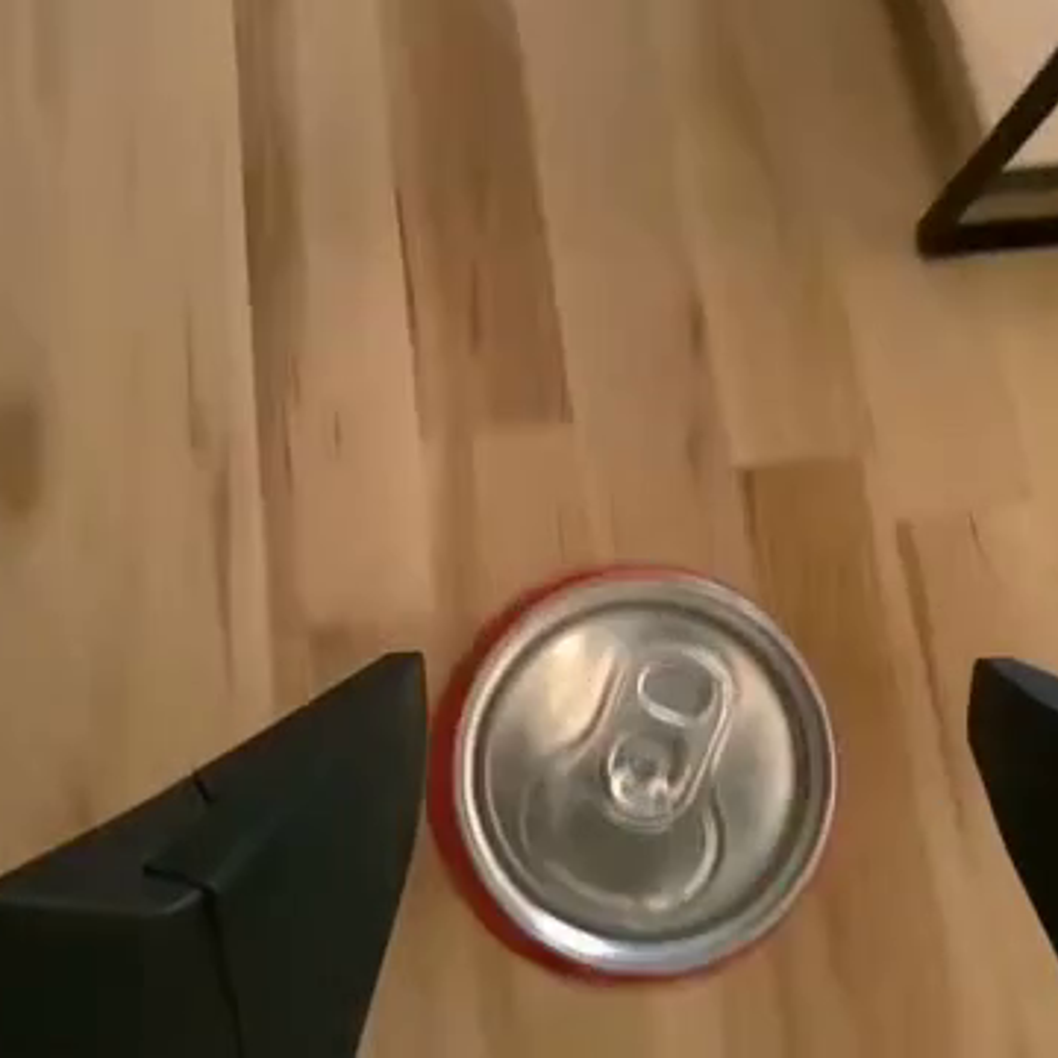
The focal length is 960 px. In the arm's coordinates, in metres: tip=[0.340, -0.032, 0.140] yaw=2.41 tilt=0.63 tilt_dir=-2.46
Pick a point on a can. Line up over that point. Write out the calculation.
Can: pixel (630, 797)
Spot straight below the gripper: (687, 713)
Offset right in the picture ≈ -0.008 m
Offset up in the picture ≈ -0.012 m
Picture right, in the arm's axes = (cos(yaw), sin(yaw)) = (cos(2.41), sin(2.41)) = (-0.744, 0.668)
Picture up, in the arm's axes = (-sin(yaw), cos(yaw)) = (-0.668, -0.744)
Move = offset right × picture right + offset up × picture up = -0.008 × (-0.744, 0.668) + (-0.012) × (-0.668, -0.744) = (0.014, 0.004) m
Goal = tip + move = (0.340, -0.032) + (0.014, 0.004) = (0.354, -0.028) m
Distance to move = √(0.014² + 0.004²) = 0.015 m
Lined up before moving (within 0.02 m)? 0.015 < 0.02, so yes
